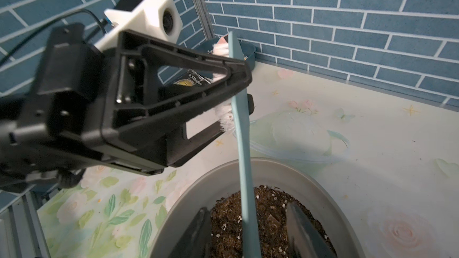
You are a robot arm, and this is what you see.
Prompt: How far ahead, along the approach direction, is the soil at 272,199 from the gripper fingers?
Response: About 0.109 meters along the axis.

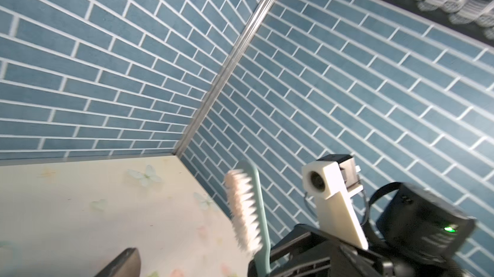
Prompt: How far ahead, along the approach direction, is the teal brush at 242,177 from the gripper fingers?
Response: About 0.059 meters along the axis.

